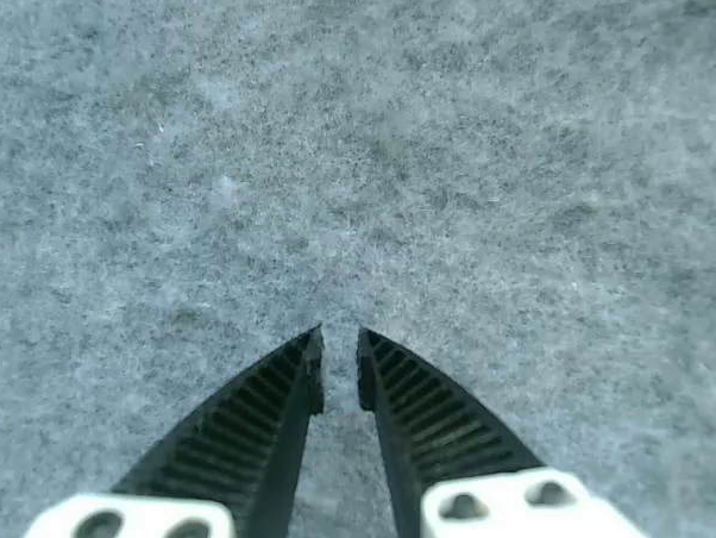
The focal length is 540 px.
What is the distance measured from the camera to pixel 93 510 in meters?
0.068

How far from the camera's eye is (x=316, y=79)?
13.8 cm

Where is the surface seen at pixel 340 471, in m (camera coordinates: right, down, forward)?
(-0.004, 0.050, 0.132)

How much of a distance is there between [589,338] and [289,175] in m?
0.084

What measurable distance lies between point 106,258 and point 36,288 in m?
0.021

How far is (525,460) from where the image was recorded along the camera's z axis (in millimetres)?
89

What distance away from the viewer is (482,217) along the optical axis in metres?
0.133

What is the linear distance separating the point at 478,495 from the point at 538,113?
3.68 inches

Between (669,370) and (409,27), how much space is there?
0.104m

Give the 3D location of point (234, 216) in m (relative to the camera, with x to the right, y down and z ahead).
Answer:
(-0.032, -0.014, 0.139)

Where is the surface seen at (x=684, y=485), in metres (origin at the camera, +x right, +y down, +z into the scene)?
(0.075, 0.049, 0.124)

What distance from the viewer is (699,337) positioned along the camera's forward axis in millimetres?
127

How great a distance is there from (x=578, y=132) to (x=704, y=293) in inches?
1.89

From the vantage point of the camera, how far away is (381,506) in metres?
0.130

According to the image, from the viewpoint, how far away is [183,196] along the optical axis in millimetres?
140

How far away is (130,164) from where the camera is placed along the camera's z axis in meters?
0.142

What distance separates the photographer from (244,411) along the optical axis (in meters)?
0.098

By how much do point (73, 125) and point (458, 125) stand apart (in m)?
0.103
